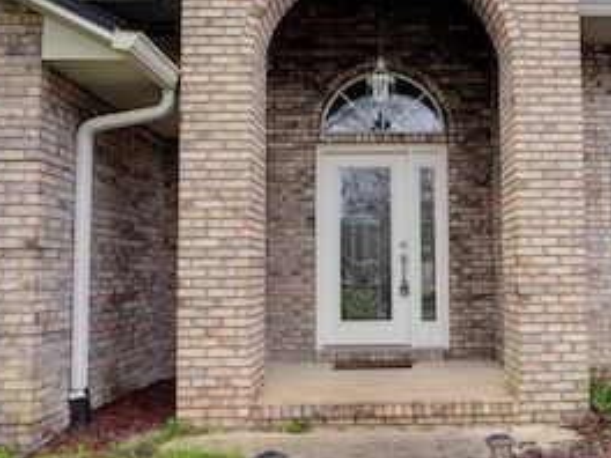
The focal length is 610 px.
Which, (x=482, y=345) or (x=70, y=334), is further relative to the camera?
(x=482, y=345)

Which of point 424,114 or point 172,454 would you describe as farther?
point 424,114

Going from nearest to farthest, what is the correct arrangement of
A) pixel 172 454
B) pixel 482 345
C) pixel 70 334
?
pixel 172 454, pixel 70 334, pixel 482 345

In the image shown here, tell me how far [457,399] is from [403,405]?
0.43 m

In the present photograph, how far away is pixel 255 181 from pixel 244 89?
727 millimetres

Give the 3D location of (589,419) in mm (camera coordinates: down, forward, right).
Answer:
(1519, 4465, 2262)

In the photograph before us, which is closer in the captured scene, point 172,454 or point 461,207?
point 172,454

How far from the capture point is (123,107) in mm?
6064

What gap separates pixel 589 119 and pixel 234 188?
372 cm

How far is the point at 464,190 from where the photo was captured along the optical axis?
6.53m

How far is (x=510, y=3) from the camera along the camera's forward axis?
4.74 m

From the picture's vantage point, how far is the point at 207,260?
16.0 feet

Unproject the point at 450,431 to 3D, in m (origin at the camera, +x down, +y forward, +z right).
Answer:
(1.55, 4.50, 1.13)

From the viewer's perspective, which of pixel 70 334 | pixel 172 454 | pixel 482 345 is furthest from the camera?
pixel 482 345

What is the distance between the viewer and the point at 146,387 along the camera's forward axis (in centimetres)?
665

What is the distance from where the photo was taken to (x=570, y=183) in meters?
4.55

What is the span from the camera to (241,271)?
4823 mm

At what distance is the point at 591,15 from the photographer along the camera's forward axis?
522cm

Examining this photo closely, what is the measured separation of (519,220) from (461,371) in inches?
72.4

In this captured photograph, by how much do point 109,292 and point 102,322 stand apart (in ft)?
0.92

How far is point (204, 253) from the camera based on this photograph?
16.0 ft

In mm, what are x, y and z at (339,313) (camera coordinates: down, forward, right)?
(933, 6693, 428)

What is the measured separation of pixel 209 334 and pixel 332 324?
2.11 m
